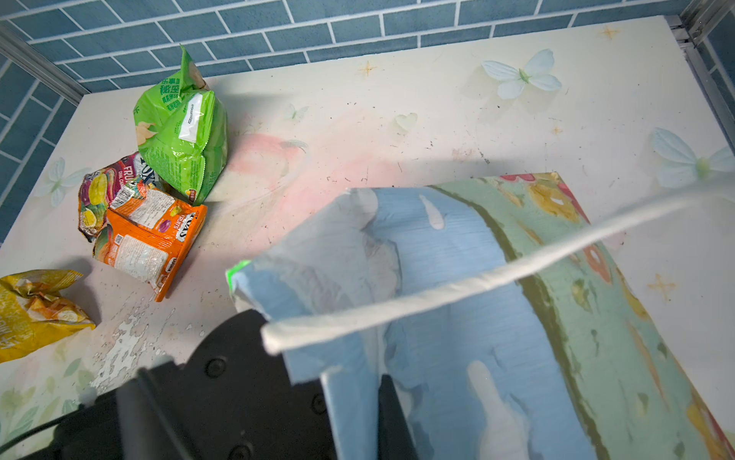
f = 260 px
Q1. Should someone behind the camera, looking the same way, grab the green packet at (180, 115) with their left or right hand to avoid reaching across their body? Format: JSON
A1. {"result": "left"}

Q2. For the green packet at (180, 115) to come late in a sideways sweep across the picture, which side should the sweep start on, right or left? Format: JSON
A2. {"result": "right"}

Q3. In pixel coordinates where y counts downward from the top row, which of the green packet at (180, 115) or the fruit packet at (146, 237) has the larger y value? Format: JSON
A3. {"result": "the fruit packet"}

